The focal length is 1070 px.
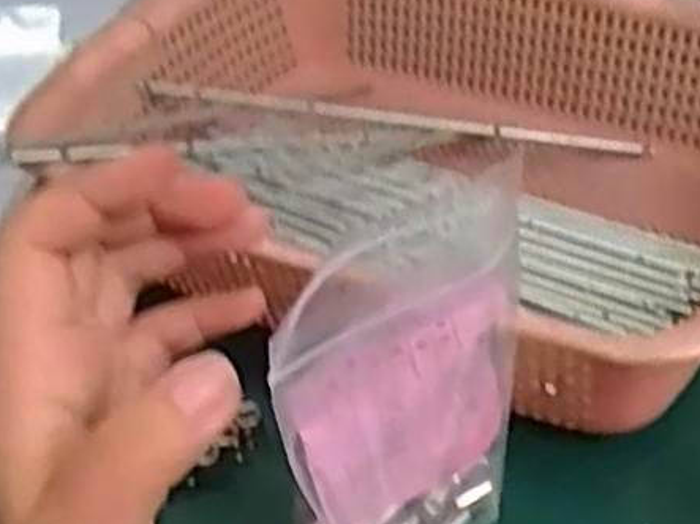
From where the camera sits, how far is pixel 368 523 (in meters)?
0.341

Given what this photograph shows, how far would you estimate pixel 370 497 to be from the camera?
334 millimetres

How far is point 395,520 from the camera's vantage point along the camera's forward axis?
34.8 centimetres

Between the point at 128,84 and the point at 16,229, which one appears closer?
the point at 16,229

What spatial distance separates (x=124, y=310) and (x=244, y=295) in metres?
0.033

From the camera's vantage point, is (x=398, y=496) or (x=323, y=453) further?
(x=398, y=496)

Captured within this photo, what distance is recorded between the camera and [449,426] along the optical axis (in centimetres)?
32.1

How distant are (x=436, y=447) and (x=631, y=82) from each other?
9.22 inches

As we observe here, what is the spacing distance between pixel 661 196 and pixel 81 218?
316mm

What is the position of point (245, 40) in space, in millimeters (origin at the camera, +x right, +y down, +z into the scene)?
(-49, -107, 530)

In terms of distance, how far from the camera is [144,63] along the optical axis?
0.481 m

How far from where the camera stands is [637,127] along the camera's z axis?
19.43 inches

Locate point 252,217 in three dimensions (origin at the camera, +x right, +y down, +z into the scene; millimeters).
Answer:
(-25, -12, 289)

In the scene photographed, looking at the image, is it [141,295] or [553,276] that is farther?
[553,276]

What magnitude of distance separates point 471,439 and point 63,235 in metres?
0.140

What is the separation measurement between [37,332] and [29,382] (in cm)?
1.2

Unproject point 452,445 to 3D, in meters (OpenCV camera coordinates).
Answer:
(0.032, 0.057, 0.330)

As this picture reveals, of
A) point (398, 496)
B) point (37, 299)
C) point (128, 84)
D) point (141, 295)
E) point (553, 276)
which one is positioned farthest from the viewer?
point (128, 84)

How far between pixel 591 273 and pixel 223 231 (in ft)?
0.560

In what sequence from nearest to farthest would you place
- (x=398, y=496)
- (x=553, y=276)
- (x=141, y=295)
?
(x=141, y=295) → (x=398, y=496) → (x=553, y=276)

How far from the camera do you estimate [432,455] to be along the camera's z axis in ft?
1.081

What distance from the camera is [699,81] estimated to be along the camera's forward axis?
46.5 centimetres

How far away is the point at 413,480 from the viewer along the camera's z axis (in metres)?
0.337
